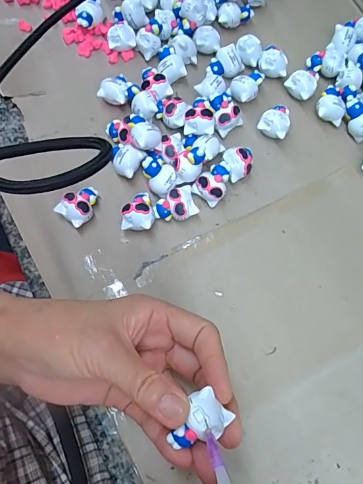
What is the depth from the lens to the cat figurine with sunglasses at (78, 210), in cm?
30.4
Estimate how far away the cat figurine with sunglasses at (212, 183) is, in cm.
31.2
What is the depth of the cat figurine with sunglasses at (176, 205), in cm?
30.6
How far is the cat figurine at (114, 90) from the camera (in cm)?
33.4
